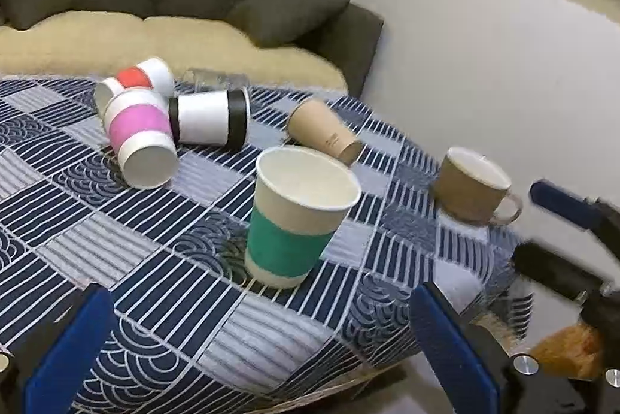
Q1. Suppose a toy car drives from the brown mug straight to the photo's left side. Does it have to cross the middle of the photo?
A) no
B) yes
A1. B) yes

Q2. Working left-to-right across the frame, which of the pink-banded cup @ (x=140, y=136) and the brown mug gets handled last, the brown mug or the pink-banded cup @ (x=140, y=136)?
A) the pink-banded cup
B) the brown mug
A2. B) the brown mug

Q3. For an observer way out past the green-banded paper cup @ (x=295, y=217) and the brown mug, facing the camera, which would be the background object, the brown mug or the green-banded paper cup @ (x=295, y=217)?
A) the brown mug
B) the green-banded paper cup
A3. B) the green-banded paper cup

Q4. If you trim the photo inward from its right edge, which gets cut off first, the pink-banded cup @ (x=140, y=136) or the plain brown paper cup @ (x=323, y=130)?
A) the plain brown paper cup
B) the pink-banded cup
A4. A) the plain brown paper cup

